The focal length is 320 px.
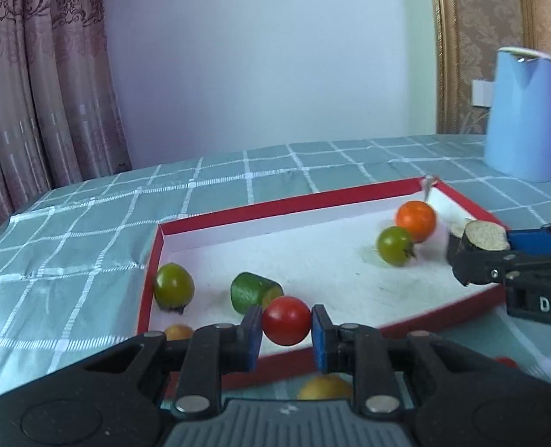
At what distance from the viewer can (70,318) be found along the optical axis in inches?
9.82

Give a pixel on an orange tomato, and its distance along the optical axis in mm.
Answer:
(415,221), 295 mm

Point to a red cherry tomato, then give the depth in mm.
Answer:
(286, 321), 139 mm

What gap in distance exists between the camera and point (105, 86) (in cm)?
113.1

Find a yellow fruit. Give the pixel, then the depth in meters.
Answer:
(325, 387), 0.155 meters

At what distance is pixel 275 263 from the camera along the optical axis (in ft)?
0.98

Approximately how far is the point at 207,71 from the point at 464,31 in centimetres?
93.4

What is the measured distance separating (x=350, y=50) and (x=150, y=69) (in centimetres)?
76.8

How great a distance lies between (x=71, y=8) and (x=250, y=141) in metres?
0.92

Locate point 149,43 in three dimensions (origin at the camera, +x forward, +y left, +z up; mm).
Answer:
(1061, 501, 712)

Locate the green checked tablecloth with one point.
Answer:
[80, 228]

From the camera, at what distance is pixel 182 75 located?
112.0 centimetres

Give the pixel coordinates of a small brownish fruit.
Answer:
(177,332)

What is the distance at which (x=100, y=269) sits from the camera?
12.49 inches

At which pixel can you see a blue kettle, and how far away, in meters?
(520,113), 0.415 meters

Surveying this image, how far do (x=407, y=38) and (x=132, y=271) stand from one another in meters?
1.13

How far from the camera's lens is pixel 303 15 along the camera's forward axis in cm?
96.8

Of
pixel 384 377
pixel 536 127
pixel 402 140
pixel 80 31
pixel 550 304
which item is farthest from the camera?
pixel 80 31

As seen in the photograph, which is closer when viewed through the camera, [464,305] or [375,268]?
[464,305]

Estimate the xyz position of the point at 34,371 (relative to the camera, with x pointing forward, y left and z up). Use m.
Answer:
(0.190, 0.201, -0.120)

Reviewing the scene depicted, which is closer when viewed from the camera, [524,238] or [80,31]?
[524,238]

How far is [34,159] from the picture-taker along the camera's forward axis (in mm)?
764

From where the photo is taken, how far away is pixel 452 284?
0.812 ft
